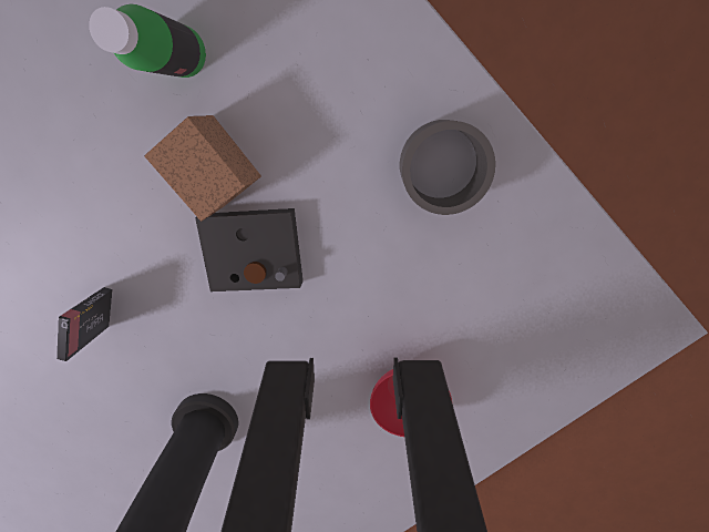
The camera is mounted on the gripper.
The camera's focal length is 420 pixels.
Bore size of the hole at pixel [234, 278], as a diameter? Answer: 0.011 m
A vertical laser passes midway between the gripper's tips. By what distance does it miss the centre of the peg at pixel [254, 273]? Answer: 0.167 m
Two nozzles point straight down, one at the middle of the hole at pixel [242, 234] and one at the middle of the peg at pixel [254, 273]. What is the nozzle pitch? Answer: 0.047 m
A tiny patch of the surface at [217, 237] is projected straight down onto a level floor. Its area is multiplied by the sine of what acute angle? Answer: 90°
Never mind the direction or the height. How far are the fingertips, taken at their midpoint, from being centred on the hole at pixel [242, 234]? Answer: 0.155 m
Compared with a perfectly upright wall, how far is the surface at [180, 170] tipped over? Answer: 90°
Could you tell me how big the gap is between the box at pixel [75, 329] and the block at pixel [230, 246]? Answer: 0.136 m
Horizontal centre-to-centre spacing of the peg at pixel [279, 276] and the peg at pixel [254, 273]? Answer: 0.032 m
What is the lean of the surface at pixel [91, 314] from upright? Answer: 0°
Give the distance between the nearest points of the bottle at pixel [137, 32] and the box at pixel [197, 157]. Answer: 0.042 m
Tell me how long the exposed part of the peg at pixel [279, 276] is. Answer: 0.017 m
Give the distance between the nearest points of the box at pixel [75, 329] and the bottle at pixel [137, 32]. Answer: 0.276 m
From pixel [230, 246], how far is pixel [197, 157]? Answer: 0.115 m
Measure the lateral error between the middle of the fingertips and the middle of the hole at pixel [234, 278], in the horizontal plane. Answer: 0.193 m
